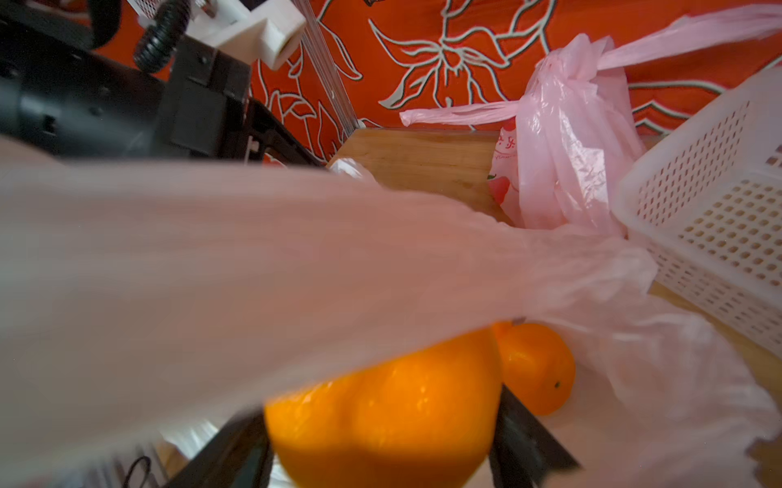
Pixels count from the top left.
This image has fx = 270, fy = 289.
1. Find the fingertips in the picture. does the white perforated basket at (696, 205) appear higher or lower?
higher
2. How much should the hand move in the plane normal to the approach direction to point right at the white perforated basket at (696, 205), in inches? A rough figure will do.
15 inches right, then 1 inch down
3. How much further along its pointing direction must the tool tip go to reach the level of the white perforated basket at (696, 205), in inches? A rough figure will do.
10 inches
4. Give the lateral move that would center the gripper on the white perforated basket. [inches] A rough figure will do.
15 inches right
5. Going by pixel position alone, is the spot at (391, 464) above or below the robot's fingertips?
below
